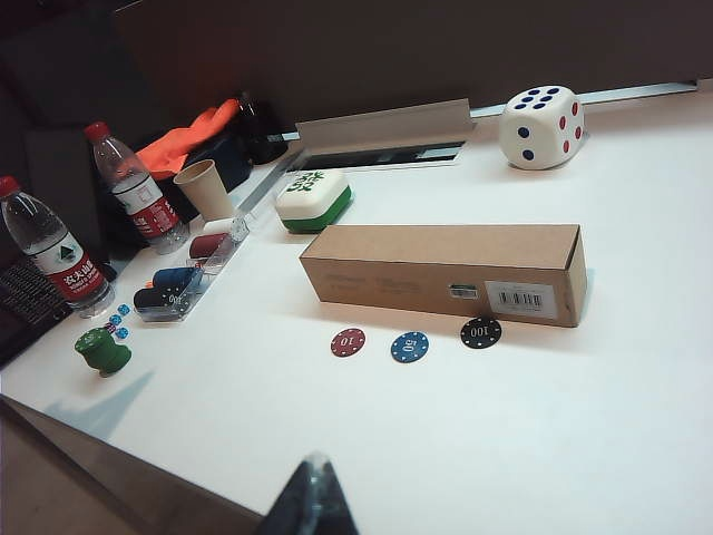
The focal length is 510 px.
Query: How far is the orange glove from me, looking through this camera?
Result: Approximately 96.0 cm
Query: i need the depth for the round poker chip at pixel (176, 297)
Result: Approximately 68.8 cm
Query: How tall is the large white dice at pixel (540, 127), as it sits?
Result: Approximately 8.0 cm
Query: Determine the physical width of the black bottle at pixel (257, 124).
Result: Approximately 8.5 cm
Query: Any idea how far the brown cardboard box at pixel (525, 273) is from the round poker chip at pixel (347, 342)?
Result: Approximately 20.1 cm
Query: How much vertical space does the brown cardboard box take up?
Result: Approximately 6.7 cm
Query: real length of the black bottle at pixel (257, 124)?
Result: Approximately 15.4 cm
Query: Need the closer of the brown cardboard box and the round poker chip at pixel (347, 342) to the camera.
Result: The brown cardboard box
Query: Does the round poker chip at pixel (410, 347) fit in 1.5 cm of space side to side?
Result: No
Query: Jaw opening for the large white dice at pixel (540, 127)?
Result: Approximately 10.7 cm
